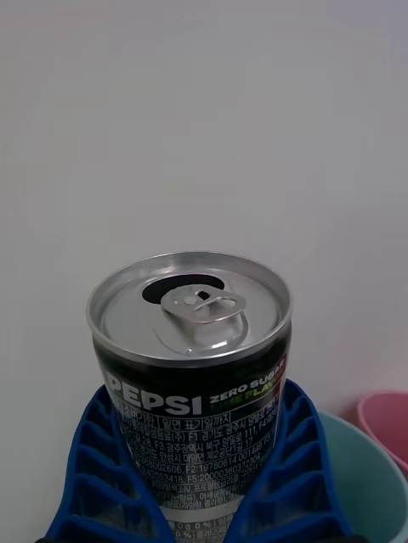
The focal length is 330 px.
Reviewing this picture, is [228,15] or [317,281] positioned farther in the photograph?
[317,281]

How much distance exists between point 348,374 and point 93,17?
43.1 centimetres

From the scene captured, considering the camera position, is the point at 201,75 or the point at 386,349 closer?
the point at 201,75

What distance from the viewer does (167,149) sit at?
27.5 centimetres

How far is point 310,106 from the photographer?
308 mm

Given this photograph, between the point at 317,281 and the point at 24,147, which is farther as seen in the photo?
the point at 317,281

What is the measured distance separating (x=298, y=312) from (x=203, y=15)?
0.28 metres

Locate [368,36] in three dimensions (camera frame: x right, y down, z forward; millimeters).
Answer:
(156, -224, 312)

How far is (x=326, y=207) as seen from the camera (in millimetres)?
337

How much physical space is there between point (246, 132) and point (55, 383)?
0.27 meters

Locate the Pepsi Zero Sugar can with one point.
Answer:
(191, 374)

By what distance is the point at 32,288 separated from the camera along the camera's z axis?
0.26 meters

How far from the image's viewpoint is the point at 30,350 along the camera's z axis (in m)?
0.27

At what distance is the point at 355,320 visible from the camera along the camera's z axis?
0.38m

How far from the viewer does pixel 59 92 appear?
244 millimetres

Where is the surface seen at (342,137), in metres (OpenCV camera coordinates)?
(0.138, -0.134, 0.325)

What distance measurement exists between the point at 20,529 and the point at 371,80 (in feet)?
1.78

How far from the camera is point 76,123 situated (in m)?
0.25
